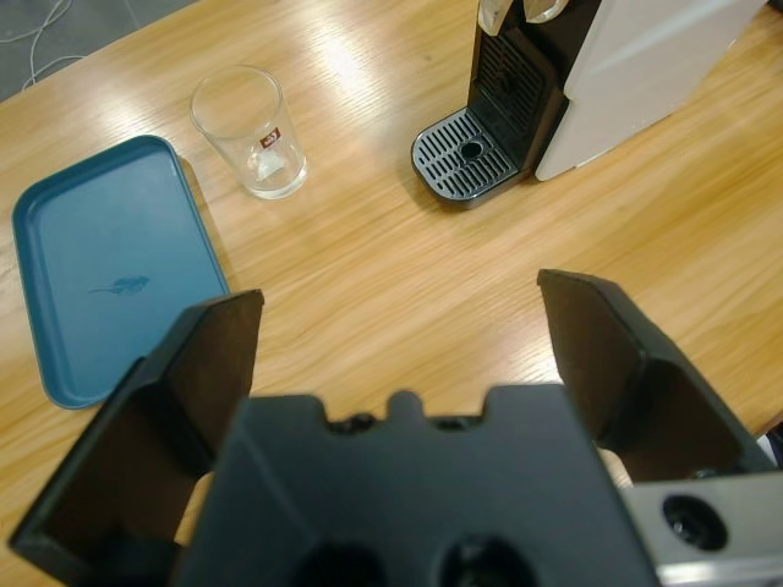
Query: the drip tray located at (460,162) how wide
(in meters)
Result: About 0.073 meters.
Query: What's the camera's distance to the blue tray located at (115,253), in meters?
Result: About 0.341 meters.
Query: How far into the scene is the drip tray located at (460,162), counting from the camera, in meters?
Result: About 0.327 meters.
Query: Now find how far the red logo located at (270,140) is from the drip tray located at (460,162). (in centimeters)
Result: About 16.1 centimeters.
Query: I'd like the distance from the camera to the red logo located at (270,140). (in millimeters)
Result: About 284 millimeters.
